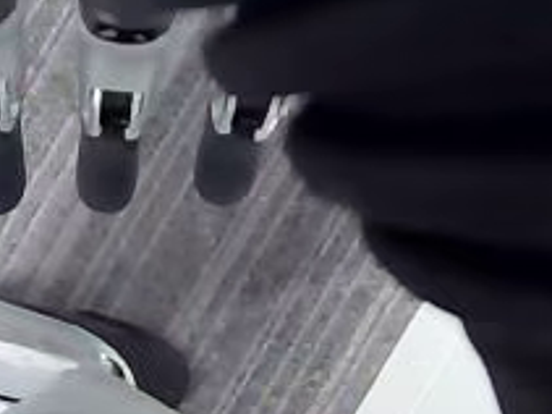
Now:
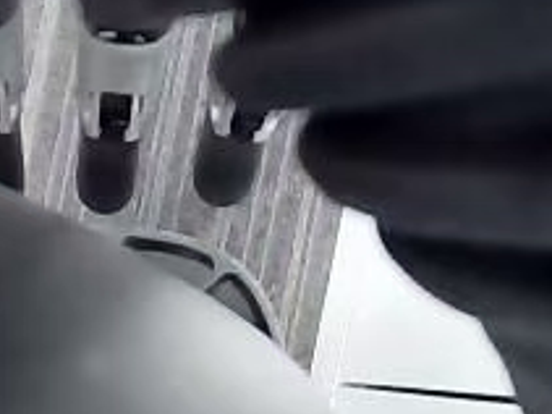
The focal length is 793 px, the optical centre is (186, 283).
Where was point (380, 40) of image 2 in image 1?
on the gripper
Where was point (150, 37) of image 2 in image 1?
on the gripper
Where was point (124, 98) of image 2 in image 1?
on the gripper
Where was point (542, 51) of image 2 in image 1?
on the gripper
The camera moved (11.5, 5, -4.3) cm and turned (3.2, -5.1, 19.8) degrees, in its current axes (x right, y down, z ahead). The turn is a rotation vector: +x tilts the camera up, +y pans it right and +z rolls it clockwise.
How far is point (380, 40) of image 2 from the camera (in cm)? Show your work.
Match in image 1: it moves with the camera, so can't triangulate
Estimated depth ≈ 6.1 cm
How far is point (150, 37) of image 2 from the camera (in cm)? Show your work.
Match in image 1: it moves with the camera, so can't triangulate
Estimated depth ≈ 14.8 cm
